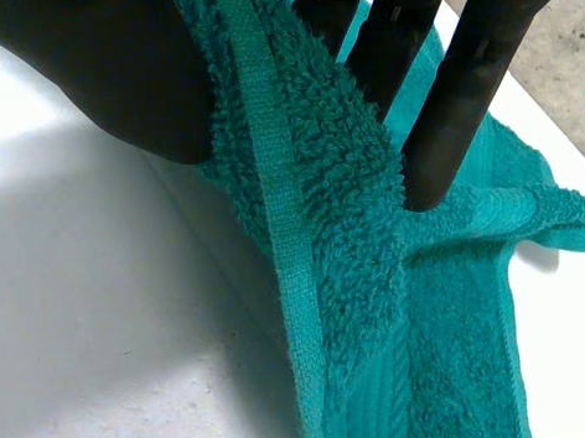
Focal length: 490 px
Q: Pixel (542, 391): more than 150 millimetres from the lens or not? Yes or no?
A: yes
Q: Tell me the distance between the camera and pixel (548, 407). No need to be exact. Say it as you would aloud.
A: two hundred eighteen millimetres
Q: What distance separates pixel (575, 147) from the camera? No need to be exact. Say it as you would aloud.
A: five hundred sixty-seven millimetres
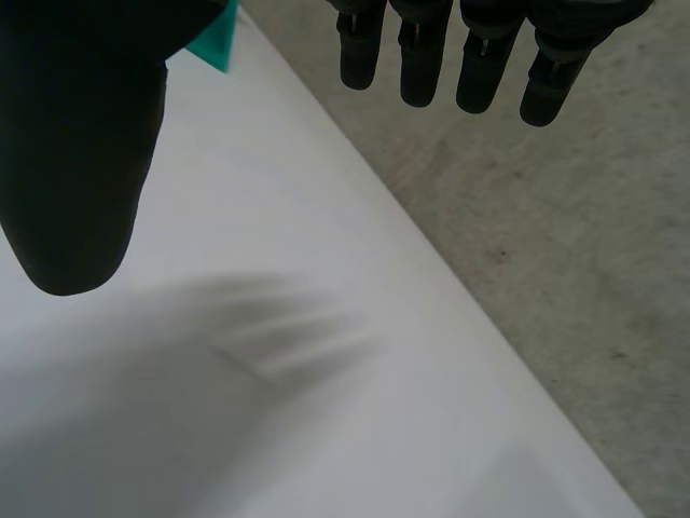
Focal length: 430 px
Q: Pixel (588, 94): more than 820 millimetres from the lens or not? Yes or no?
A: no
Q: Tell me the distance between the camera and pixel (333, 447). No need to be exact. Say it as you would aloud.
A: two hundred twenty-five millimetres
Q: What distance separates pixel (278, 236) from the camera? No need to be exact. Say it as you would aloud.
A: three hundred thirty-three millimetres
